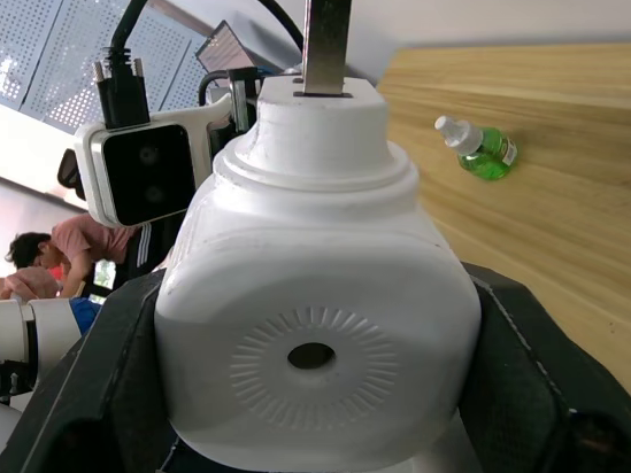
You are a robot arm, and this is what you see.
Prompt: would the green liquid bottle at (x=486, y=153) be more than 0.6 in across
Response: Yes

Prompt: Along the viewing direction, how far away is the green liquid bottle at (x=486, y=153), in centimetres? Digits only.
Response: 38.7

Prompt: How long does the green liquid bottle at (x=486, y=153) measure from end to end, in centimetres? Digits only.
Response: 7.7

